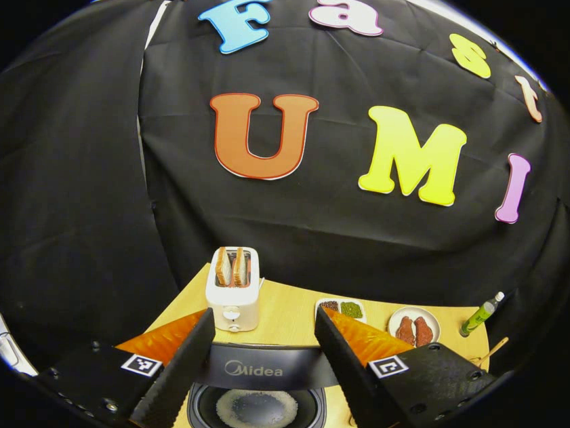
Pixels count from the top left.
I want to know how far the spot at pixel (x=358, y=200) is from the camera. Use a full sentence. Measured from the camera, the spot at pixel (x=358, y=200) is 600 mm away.
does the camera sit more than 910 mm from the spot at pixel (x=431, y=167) No
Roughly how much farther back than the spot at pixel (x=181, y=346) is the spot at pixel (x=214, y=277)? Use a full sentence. Behind the spot at pixel (x=181, y=346), at a greater camera distance, sits the spot at pixel (x=214, y=277), by 362 mm.
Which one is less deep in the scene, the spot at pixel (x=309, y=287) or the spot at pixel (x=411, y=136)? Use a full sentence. Between the spot at pixel (x=309, y=287) and the spot at pixel (x=411, y=136), the lens is nearest to the spot at pixel (x=411, y=136).
